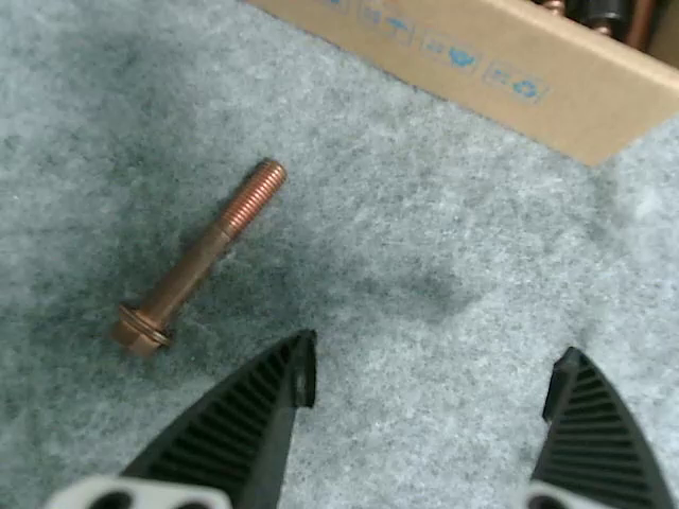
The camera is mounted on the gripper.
Input: Work out how far the loose bolt at <196, 260> is from the camera's viewpoint. (Unit: centimeters) Roughly is fine.
Output: ~15 centimetres
Input: What's the distance between the spot at pixel <164, 110> and the loose bolt at <196, 260>? (Unit: centimeters) Roughly is fine.
Output: ~6 centimetres
Input: Measure the spot at pixel <303, 150> to the spot at pixel <220, 62>, straight line. (Unit: centimeters) Roughly is fine.
Output: ~4 centimetres
Input: What is the depth value of the spot at pixel <117, 386>? (Unit: centimeters) Roughly is fine.
Output: ~15 centimetres
Input: What's the camera depth reading for the spot at pixel <220, 62>? (Unit: centimeters) Roughly is fine.
Output: ~17 centimetres
